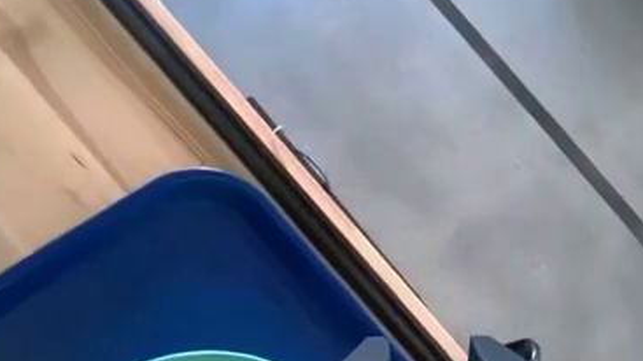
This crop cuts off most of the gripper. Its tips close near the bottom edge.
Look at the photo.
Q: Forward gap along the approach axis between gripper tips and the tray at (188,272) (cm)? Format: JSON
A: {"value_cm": 33.1}
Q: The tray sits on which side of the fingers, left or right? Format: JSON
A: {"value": "left"}
